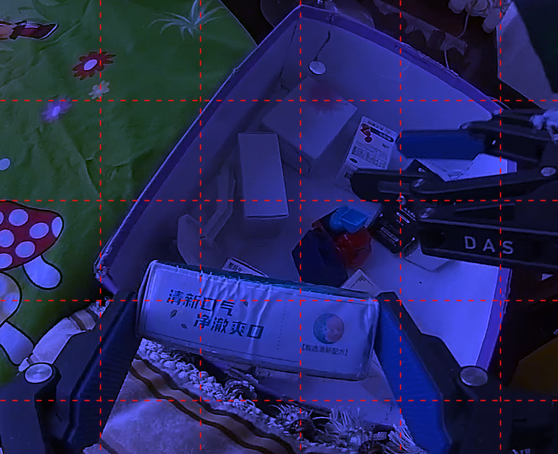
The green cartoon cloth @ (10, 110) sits 23.1 centimetres from the camera.
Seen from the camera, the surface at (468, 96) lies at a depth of 32.9 centimetres.
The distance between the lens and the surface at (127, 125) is 24.2 centimetres.
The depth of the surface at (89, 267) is 20.6 centimetres.
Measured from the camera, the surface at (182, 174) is 26.1 centimetres away.
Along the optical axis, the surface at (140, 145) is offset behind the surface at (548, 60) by 14.4 centimetres.
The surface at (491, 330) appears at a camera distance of 23.2 centimetres.
